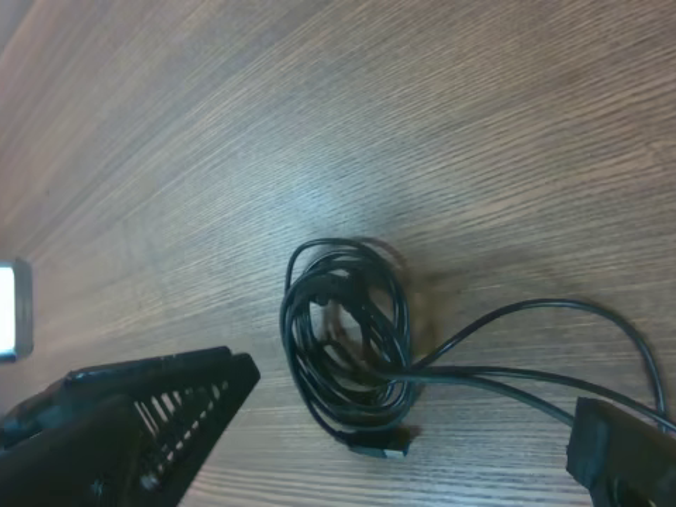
Depth to point (140, 102), please.
A) 12.7 cm
B) 27.2 cm
C) 39.9 cm
D) 18.6 cm
Answer:
C
Am I right that point (109, 110) is closer to the camera than point (0, 27), or not?
A) Yes
B) No
Answer:
A
Distance from camera: which is greater, point (404, 240) or point (89, 38)?
A) point (404, 240)
B) point (89, 38)
Answer:
B
What's the distance to point (566, 433) from the camera position?
A) 20.2 cm
B) 30.6 cm
Answer:
A
Tell me the distance from the viewpoint to point (421, 469).
A) 49.0 cm
B) 12.9 cm
C) 25.1 cm
D) 6.6 cm
Answer:
C
What's the straight distance from point (0, 27) over to point (109, 110)?
A) 56.8 cm
B) 17.6 cm
C) 38.5 cm
D) 26.0 cm
Answer:
D
